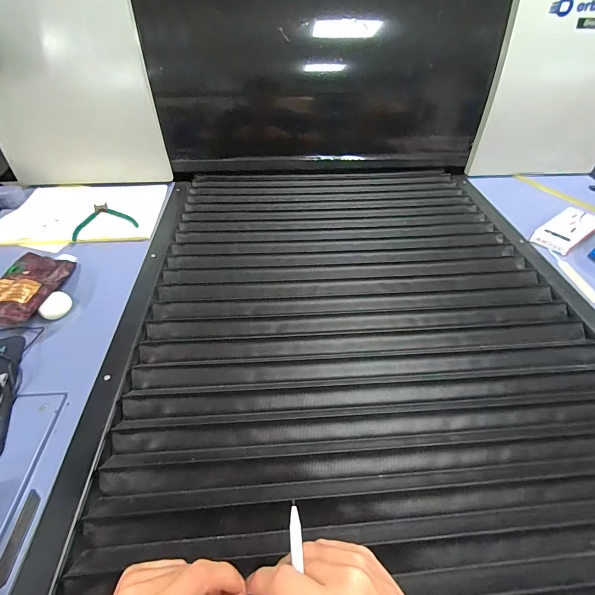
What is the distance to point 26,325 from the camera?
0.543m

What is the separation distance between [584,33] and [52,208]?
1254mm

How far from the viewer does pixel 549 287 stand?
2.006ft

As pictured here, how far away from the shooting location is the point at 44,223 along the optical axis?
0.720 m

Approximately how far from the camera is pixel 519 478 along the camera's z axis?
0.393 meters

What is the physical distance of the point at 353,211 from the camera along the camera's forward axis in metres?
0.818

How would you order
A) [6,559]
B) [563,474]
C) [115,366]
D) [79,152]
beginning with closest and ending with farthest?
[6,559], [563,474], [115,366], [79,152]

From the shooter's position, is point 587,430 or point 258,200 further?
point 258,200

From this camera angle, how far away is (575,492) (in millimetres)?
386

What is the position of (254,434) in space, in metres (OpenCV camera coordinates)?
(-0.055, 0.173, 0.428)

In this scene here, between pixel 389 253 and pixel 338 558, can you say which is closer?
pixel 338 558

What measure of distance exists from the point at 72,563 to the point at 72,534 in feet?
0.080

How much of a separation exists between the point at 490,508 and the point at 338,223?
58.1 cm

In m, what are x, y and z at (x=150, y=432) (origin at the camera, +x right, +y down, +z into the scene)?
(-0.184, 0.170, 0.423)

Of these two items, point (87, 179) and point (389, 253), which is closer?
point (389, 253)

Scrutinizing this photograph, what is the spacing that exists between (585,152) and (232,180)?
3.070ft

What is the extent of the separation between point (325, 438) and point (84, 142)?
37.58 inches

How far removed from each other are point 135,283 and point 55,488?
339 millimetres

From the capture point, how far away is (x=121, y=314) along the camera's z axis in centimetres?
55.2

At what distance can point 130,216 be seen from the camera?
74.1 centimetres

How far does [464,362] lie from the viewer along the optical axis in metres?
0.506

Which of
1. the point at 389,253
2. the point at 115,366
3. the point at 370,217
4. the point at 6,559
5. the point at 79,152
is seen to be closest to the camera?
the point at 6,559

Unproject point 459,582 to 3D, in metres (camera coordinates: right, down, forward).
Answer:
(0.157, 0.276, 0.326)
